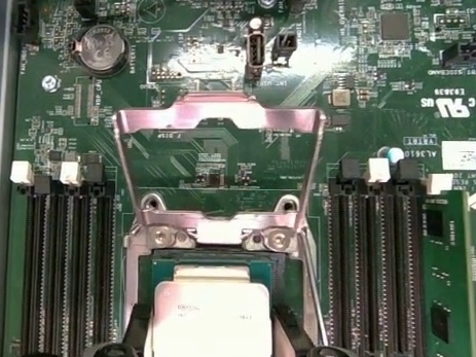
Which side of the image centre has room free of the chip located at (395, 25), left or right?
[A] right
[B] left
[B] left

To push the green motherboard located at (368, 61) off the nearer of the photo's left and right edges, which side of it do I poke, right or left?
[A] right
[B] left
[B] left

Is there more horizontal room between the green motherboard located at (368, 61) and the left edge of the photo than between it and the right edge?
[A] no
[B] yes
[B] yes

